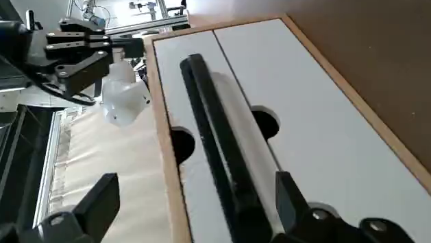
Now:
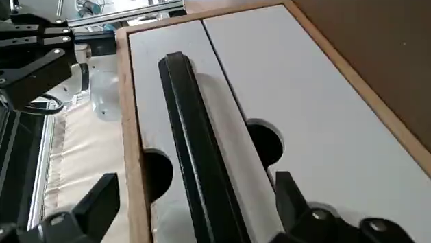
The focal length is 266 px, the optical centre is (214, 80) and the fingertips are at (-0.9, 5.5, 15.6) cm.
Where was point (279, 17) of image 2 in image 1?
[277, 29]
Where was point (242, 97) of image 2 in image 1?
[248, 90]
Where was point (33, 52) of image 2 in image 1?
[82, 54]
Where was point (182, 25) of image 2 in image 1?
[196, 34]
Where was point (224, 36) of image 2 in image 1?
[232, 44]
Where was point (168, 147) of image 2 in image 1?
[191, 126]
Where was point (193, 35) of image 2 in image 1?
[206, 42]
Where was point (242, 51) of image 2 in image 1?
[246, 56]
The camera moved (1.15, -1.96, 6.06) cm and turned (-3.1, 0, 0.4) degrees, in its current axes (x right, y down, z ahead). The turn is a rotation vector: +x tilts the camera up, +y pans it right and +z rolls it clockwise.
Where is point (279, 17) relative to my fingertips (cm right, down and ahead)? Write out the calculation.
In image 1: (277, 29)
Lens distortion: small
Without the rotation = (277, 29) rotated by (3.1, 0, -0.4) degrees = (277, 13)
Parallax in y = 13 - 17 = -4 px, too small to triangulate
Depth by eye: about 29.7 cm
Right of the camera = (x - centre x) * depth / focal length = (279 - 214) * 29.7 / 266 = 7.3 cm
Down from the camera = (y - centre y) * depth / focal length = (17 - 80) * 29.7 / 266 = -7.0 cm
From the fingertips = (right, down, depth) - fingertips = (7.3, -7.0, 29.7) - (-0.9, 5.5, 15.6) = (8.2, -12.5, 14.1) cm
Is that point where the fingertips would close? no
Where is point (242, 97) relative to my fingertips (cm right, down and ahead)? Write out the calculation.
In image 1: (248, 90)
Lens distortion: small
Without the rotation = (248, 90) rotated by (3.1, 0, -0.4) degrees = (248, 75)
Parallax in y = 75 - 97 = -22 px
Pixels from centre = 75 - 80 = -5 px
Depth = (focal length * move down - pixels from centre * move ahead) / parallax = (266 * (-1.96) - (-5) * 6.06) / (-22) = (-521.36 - (-30.3)) / (-22) = -491.06 / (-22) = 22.3 cm
Right of the camera = (x - centre x) * depth / focal length = (242 - 214) * 22.3 / 266 = 2.3 cm
Down from the camera = (y - centre y) * depth / focal length = (97 - 80) * 22.3 / 266 = 1.4 cm
From the fingertips = (right, down, depth) - fingertips = (2.3, 1.4, 22.3) - (-0.9, 5.5, 15.6) = (3.2, -4.1, 6.7) cm
Is that point where the fingertips would close? no
